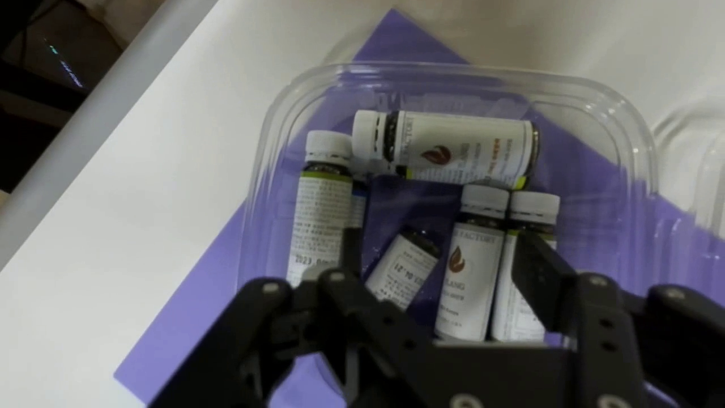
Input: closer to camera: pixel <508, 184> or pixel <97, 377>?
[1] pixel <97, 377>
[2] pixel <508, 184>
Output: [2] pixel <508, 184>
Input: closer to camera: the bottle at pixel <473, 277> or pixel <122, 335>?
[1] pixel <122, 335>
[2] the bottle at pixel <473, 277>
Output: [2] the bottle at pixel <473, 277>
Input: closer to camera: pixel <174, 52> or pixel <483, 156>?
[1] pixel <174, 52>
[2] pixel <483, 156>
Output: [2] pixel <483, 156>
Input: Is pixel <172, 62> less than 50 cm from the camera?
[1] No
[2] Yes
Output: [2] Yes
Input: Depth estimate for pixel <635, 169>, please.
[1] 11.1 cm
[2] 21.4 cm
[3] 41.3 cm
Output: [2] 21.4 cm
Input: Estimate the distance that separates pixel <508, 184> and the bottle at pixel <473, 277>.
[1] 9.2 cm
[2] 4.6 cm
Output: [2] 4.6 cm
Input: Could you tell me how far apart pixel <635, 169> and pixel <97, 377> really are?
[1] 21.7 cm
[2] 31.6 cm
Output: [2] 31.6 cm
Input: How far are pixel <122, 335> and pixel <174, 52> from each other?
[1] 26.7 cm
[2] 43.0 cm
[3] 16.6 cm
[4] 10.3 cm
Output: [3] 16.6 cm
